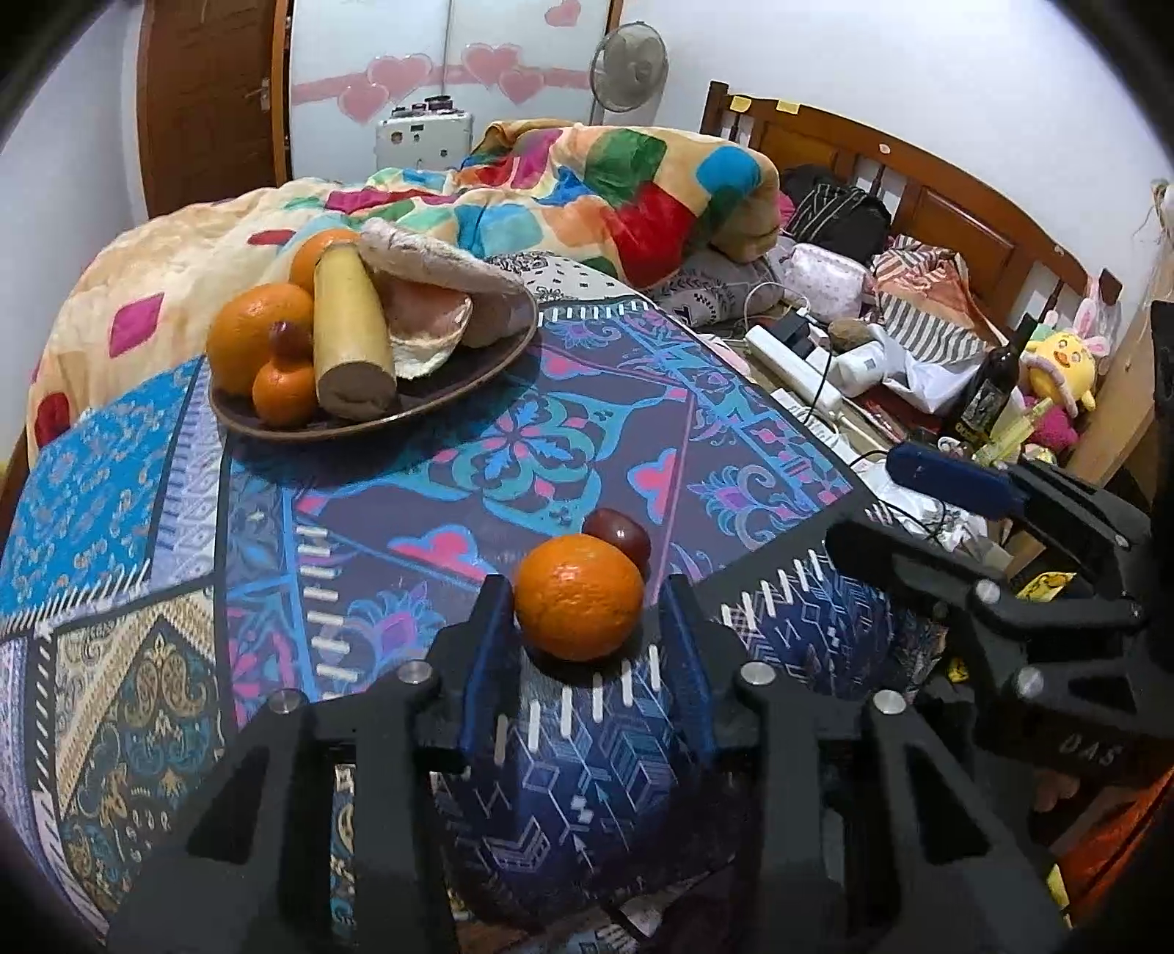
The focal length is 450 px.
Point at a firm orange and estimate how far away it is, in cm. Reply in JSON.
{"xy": [577, 591], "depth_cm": 11.1}
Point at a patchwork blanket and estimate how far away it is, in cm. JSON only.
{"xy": [621, 200], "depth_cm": 62.0}
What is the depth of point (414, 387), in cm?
20.2
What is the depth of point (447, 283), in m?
0.188
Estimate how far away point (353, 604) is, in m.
0.131
